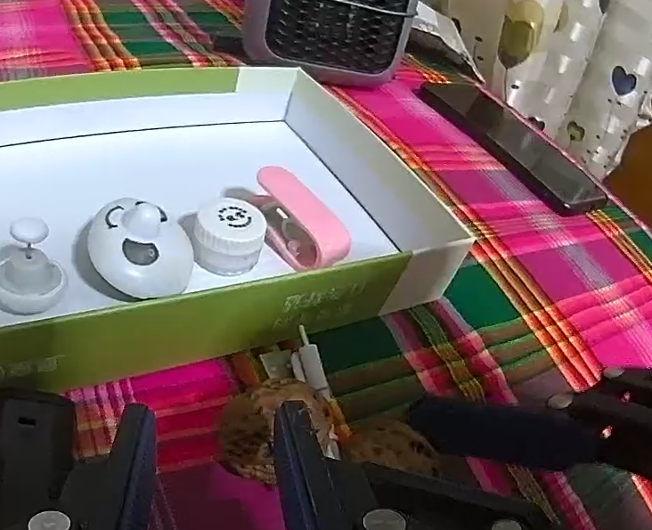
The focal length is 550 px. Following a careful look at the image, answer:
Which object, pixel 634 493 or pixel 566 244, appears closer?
pixel 634 493

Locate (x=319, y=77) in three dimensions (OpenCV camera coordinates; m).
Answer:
(-0.001, -0.133, 0.378)

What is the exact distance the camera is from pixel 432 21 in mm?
489

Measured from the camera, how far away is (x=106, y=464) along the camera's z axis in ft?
0.292

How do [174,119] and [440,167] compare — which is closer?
[174,119]

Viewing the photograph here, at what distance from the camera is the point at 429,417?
16.3 cm

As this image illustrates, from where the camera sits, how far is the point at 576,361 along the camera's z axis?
0.781ft

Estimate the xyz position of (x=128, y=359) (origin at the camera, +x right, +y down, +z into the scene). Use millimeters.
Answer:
(-58, 28, 153)

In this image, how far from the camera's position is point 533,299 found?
26.3cm

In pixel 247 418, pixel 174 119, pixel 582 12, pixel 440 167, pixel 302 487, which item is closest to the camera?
pixel 302 487

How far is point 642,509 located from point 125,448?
0.206m

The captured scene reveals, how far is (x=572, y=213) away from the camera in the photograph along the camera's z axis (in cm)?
34.6

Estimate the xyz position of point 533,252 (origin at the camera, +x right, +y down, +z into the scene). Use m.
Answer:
(0.118, -0.007, 0.296)

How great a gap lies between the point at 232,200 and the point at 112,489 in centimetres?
14.5

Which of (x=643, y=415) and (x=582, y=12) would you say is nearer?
(x=643, y=415)

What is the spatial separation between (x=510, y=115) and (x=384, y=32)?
15.0 centimetres

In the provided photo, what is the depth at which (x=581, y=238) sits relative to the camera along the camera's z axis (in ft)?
1.086

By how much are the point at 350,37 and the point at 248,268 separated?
0.219 meters

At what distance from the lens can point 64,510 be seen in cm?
7.7

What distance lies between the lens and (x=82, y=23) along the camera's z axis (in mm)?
379

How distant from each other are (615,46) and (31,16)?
84.9cm

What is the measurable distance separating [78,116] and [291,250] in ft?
0.409

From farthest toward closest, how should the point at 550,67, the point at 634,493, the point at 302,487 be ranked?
the point at 550,67 > the point at 634,493 > the point at 302,487
